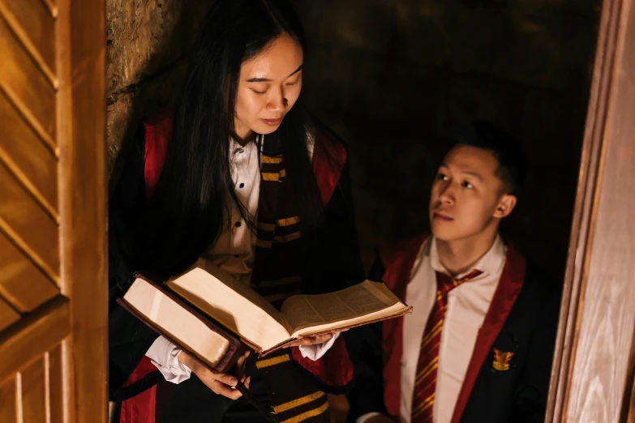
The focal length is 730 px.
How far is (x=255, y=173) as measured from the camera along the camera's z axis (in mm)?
1670

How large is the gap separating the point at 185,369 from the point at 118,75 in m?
0.70

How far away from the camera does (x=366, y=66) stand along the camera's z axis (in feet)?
6.95

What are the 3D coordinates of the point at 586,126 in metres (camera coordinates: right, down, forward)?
(0.50, -0.16, 1.35)

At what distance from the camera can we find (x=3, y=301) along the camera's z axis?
1108mm

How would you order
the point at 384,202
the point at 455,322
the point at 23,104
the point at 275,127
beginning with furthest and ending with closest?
the point at 384,202
the point at 455,322
the point at 275,127
the point at 23,104

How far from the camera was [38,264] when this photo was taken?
3.82 ft

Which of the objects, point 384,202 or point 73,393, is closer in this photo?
point 73,393

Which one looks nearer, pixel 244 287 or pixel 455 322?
pixel 244 287

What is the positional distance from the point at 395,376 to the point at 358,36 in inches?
37.7

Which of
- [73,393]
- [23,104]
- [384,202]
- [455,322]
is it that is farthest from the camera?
[384,202]

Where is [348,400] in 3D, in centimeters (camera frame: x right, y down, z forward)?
(9, 54, 206)

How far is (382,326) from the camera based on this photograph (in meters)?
1.93

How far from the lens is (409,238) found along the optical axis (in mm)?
1953

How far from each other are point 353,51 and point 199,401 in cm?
106

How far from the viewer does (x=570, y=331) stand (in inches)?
57.5

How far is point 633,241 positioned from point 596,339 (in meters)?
0.21

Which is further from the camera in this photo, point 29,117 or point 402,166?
point 402,166

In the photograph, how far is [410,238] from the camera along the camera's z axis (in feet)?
6.40

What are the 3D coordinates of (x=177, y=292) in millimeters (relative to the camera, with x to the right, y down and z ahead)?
(-269, 155, 1396)

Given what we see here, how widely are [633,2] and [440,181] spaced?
680 mm

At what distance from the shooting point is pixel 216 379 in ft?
5.20
